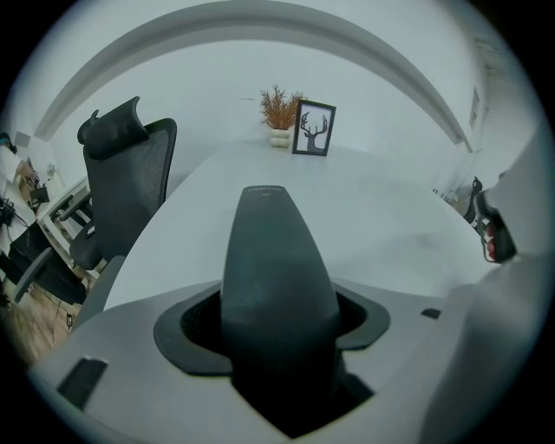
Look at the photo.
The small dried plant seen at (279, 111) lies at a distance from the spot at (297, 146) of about 19.1 cm.
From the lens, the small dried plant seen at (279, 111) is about 46.1 cm away.
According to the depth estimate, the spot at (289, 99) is 53.8 cm from the camera.
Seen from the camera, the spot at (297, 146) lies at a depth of 46.4 cm.
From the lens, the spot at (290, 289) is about 7.6 cm away.
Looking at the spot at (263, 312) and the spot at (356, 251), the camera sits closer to the spot at (263, 312).
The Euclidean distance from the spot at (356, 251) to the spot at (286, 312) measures 11.8 cm.
